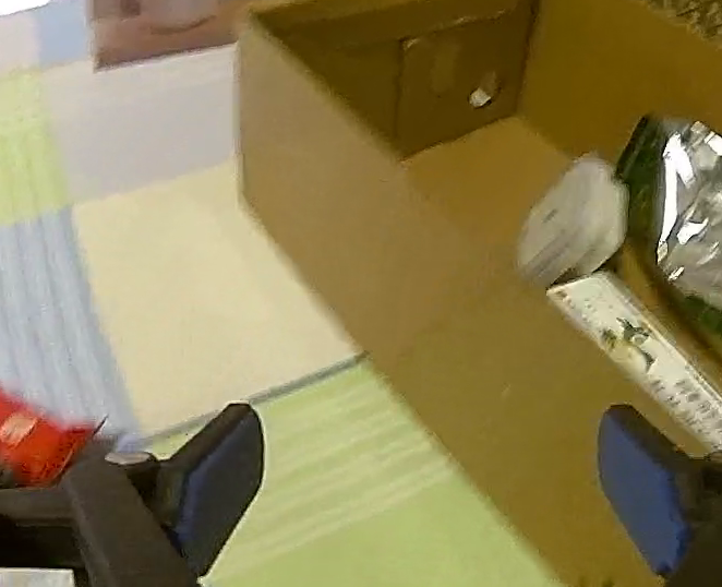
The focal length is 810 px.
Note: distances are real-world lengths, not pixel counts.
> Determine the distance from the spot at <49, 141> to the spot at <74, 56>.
Just about 0.113 metres.
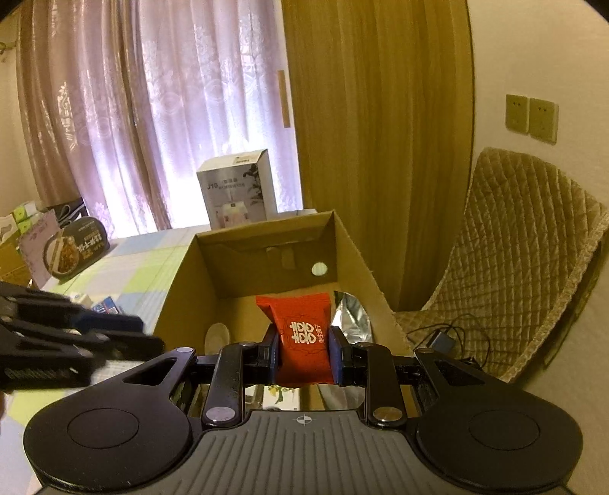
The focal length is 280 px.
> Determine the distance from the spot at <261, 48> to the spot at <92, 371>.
Just about 1.526 metres.
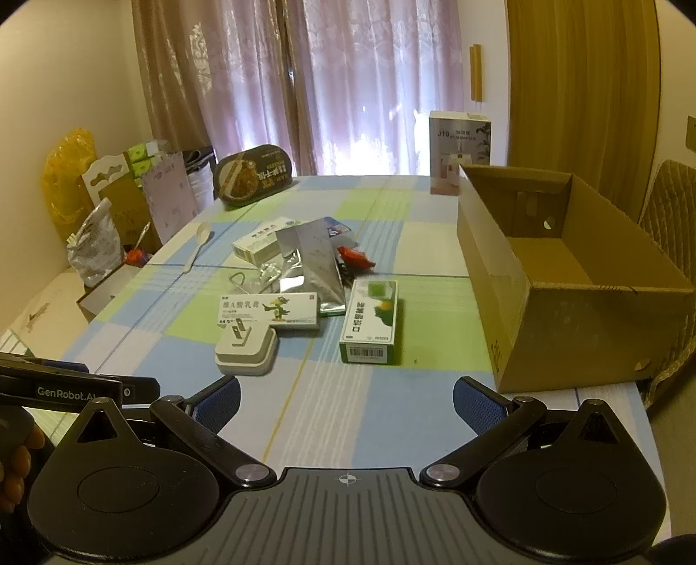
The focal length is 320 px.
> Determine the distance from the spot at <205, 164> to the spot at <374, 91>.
Just about 0.953 metres.
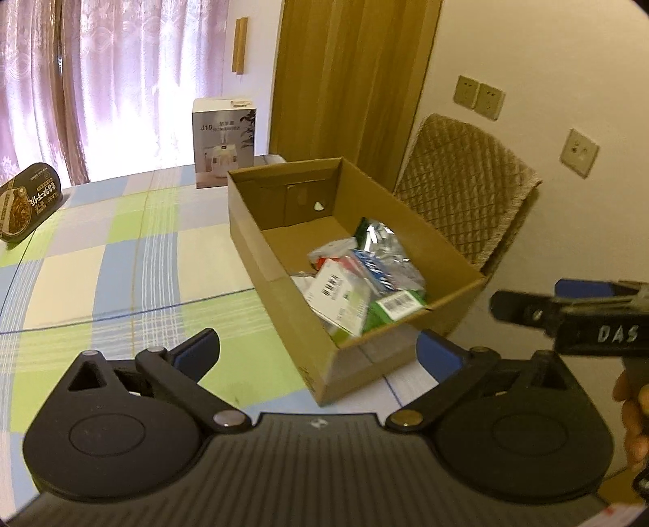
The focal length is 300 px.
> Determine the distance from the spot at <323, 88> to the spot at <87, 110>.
Just about 1.192 metres.
